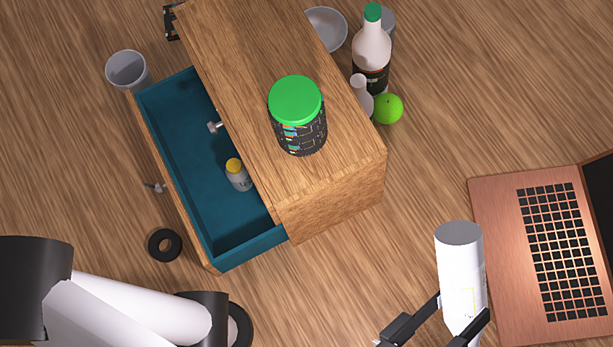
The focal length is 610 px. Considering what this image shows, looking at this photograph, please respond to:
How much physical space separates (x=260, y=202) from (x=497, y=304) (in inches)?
19.96

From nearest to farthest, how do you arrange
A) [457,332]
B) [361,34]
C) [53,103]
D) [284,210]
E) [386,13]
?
1. [457,332]
2. [284,210]
3. [361,34]
4. [386,13]
5. [53,103]

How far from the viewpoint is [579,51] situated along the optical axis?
1325mm

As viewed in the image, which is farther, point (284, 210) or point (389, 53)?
point (389, 53)

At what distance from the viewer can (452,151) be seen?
1.274m

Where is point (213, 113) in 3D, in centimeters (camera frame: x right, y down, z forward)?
(-20.4, -13.1, 133.4)

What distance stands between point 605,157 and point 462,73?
341mm

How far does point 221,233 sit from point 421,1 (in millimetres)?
697

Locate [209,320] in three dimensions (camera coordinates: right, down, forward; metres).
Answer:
(-0.157, 0.237, 0.977)

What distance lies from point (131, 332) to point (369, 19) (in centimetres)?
67.7

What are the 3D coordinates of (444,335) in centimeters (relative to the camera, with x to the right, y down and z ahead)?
(26.2, 30.9, 115.5)

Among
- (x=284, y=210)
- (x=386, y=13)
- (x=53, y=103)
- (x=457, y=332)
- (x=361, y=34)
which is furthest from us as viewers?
(x=53, y=103)

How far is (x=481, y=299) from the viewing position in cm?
78.9

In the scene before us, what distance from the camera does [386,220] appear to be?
1.238 metres

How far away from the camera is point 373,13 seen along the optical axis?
1051 millimetres

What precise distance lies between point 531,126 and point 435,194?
254mm

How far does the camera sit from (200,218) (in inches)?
48.95

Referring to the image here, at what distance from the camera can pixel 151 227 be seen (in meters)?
1.274

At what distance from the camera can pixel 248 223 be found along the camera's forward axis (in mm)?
1246

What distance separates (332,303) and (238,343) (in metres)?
0.198

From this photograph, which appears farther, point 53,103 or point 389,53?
point 53,103

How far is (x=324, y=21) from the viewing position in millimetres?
1394

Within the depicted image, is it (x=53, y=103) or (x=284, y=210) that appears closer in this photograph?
(x=284, y=210)
